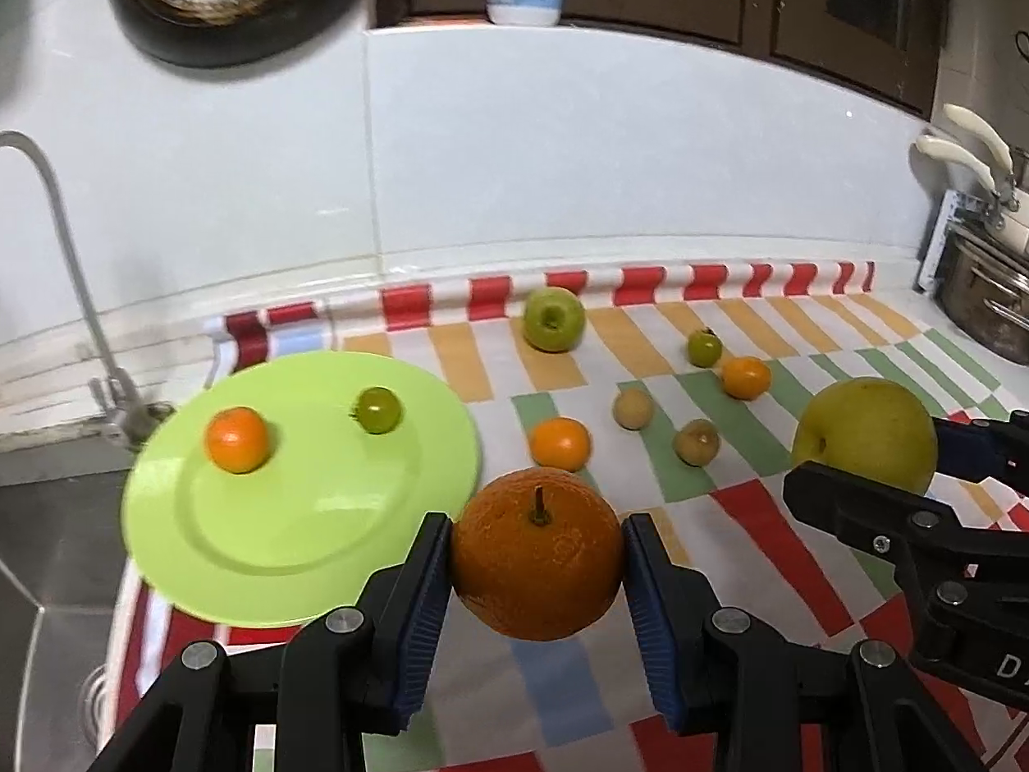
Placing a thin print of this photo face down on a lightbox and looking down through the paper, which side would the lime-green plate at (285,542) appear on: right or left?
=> Right
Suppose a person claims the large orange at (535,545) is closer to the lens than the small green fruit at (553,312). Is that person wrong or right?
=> Right
